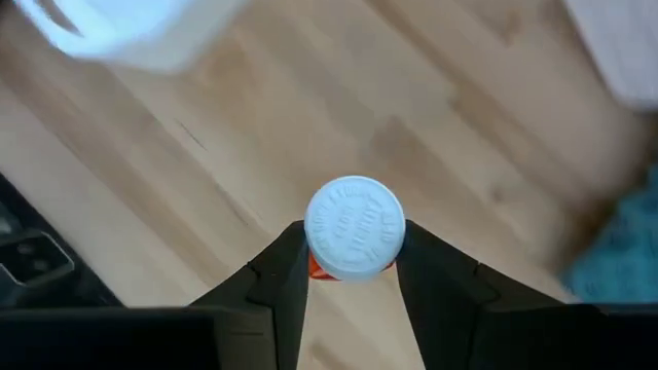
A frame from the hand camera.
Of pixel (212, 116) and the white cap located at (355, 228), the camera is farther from pixel (212, 116).
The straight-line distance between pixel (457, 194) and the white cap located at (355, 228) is 17.2 centimeters.
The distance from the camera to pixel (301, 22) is 24.9 centimeters.
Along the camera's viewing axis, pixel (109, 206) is 28.7 centimeters out.
